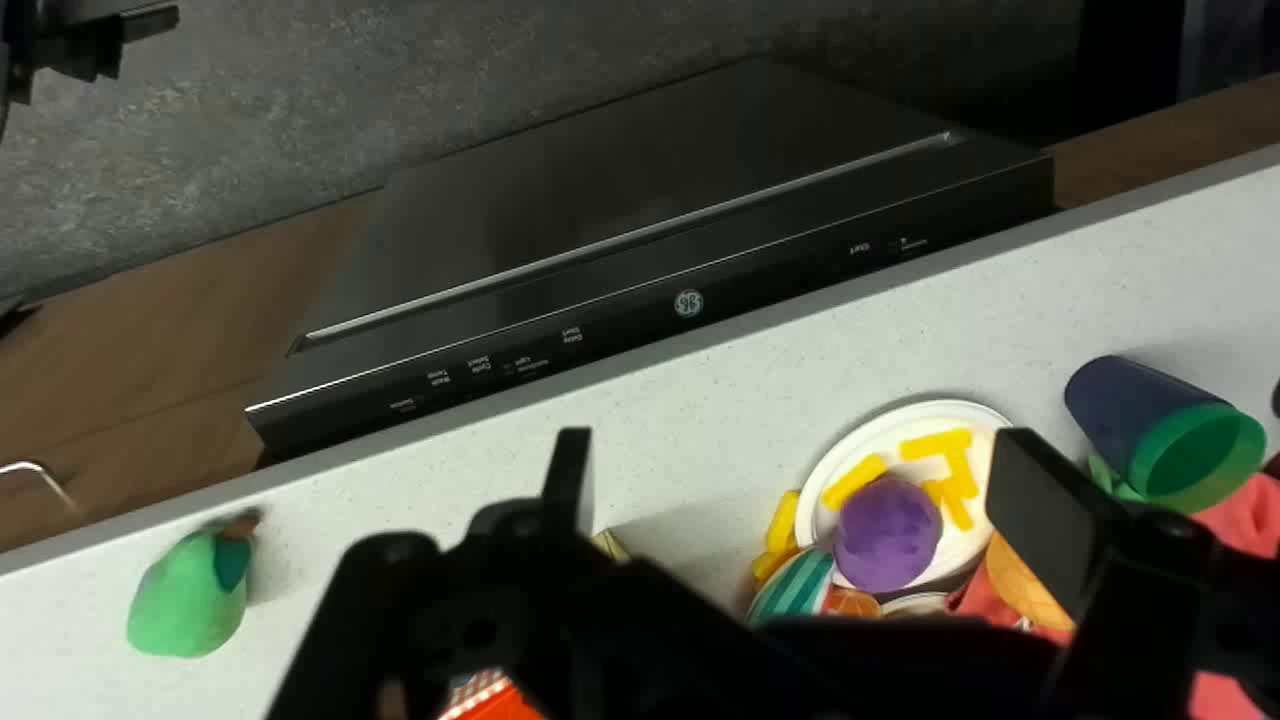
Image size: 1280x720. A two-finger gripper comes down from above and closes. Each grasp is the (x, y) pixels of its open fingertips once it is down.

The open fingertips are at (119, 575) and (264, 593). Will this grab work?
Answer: Yes

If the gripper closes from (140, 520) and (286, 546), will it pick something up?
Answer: No

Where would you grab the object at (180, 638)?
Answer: [[114, 580], [266, 589]]

